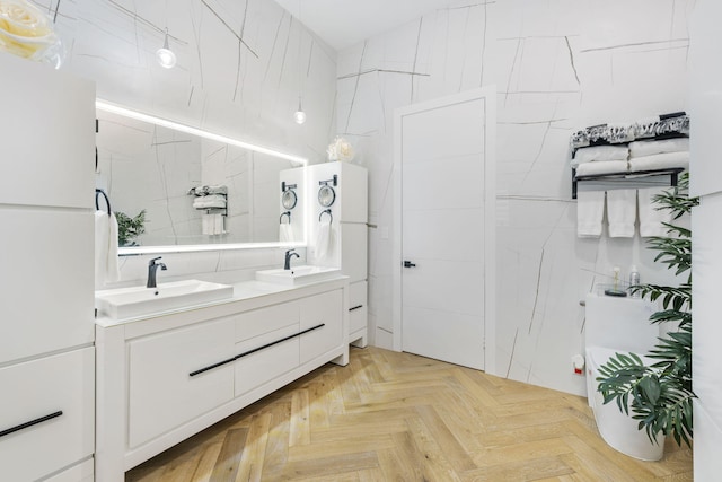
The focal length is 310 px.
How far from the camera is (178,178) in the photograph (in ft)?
6.97

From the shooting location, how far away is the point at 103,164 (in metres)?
1.75

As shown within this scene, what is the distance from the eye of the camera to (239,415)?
2002 millimetres

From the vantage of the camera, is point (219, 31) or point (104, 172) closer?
point (104, 172)

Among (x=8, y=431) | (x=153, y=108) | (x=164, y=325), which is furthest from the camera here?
(x=153, y=108)

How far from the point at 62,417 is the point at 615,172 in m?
3.10

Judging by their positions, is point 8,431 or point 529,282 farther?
point 529,282

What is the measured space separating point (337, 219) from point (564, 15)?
229 cm

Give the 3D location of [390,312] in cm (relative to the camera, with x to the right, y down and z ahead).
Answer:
(30, 71, 315)

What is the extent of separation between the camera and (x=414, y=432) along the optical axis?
185cm

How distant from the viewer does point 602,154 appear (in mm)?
2039

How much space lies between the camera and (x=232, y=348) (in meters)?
1.83

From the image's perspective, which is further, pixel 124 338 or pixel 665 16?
pixel 665 16

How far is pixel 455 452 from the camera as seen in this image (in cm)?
169

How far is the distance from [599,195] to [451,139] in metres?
1.19

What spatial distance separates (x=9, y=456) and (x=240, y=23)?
2.85 m

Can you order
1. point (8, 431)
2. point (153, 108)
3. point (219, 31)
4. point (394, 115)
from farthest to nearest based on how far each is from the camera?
point (394, 115) > point (219, 31) > point (153, 108) > point (8, 431)

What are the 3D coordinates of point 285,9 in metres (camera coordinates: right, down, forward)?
(-0.68, -2.09, 2.84)

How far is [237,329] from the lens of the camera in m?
1.85

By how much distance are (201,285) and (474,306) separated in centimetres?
212

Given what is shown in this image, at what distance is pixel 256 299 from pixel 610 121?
2617 millimetres

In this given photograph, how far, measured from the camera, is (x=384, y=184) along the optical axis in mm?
3168

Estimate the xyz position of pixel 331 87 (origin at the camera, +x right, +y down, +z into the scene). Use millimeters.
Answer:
(-322, -1654, 3383)
